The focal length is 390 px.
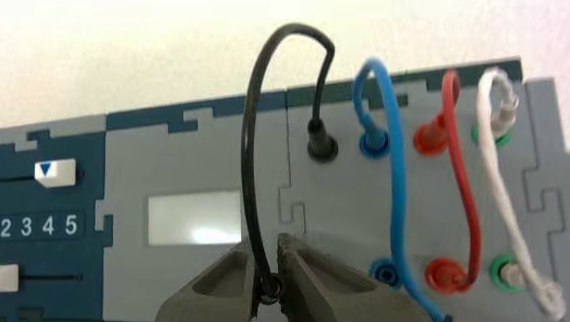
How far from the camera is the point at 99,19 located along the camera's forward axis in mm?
327

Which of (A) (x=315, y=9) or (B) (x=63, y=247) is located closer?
(B) (x=63, y=247)

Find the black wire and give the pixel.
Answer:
(249,144)

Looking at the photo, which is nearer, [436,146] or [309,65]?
[436,146]

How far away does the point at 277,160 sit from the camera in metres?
0.189

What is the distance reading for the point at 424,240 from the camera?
17.0 centimetres

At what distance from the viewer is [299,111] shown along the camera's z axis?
0.627 feet

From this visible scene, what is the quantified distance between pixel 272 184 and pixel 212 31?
171 mm

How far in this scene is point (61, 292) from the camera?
19.3 centimetres

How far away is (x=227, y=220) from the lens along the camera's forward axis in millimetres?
187

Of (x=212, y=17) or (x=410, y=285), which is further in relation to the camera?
(x=212, y=17)

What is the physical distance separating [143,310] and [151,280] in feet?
0.050

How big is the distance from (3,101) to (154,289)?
26.4 cm

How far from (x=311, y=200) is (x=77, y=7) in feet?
0.955

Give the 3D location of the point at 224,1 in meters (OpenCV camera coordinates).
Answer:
(-0.048, -0.125, 0.309)

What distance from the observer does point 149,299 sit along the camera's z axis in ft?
0.608

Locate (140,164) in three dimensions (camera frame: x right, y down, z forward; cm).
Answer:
(-7.6, 0.2, 20.0)

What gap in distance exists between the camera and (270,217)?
0.603ft
